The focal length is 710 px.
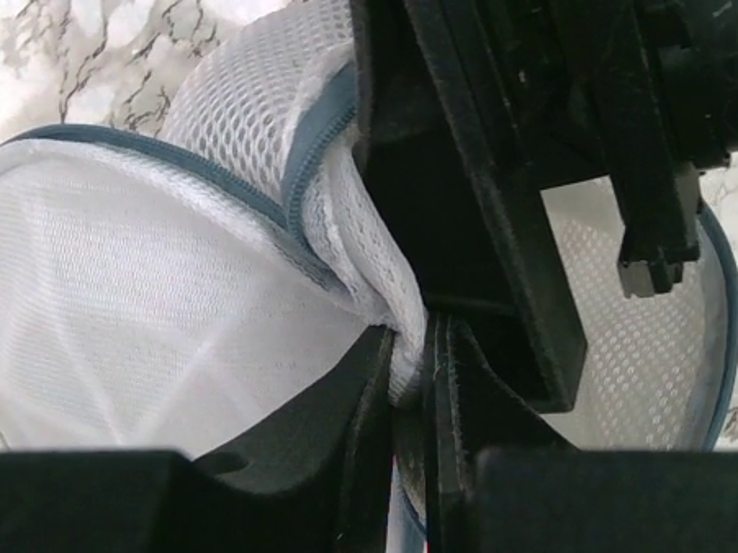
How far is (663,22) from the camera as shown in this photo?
0.385ft

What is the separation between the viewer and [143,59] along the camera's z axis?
285 millimetres

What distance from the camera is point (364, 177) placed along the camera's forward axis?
0.134 metres

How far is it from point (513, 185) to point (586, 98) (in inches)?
0.86

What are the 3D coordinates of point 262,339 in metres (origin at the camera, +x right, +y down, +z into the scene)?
(-0.023, 0.014, 0.165)

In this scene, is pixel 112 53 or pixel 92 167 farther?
pixel 112 53

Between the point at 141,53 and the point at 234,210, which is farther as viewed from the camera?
the point at 141,53

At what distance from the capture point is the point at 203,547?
1.39 inches

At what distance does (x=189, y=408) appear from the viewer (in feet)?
0.599

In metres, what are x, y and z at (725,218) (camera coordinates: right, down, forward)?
(0.177, -0.029, 0.333)

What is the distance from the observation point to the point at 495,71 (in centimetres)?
10.9

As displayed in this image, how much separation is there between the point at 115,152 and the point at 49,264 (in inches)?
1.81

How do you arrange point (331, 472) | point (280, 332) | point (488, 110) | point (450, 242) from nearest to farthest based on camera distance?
point (331, 472) → point (488, 110) → point (450, 242) → point (280, 332)

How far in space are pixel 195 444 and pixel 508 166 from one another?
112 mm

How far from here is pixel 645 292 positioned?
5.43 inches

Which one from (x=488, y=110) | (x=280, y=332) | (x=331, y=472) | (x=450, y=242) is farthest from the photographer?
(x=280, y=332)

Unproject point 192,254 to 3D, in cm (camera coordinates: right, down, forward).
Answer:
(-3.8, -0.5, 16.1)

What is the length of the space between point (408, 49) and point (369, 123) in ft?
0.047

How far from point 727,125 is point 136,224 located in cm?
12.7

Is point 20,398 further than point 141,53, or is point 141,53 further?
point 141,53

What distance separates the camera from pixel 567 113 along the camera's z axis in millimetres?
124

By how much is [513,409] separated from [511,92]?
0.053m

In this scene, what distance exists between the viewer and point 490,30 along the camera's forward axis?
106 mm
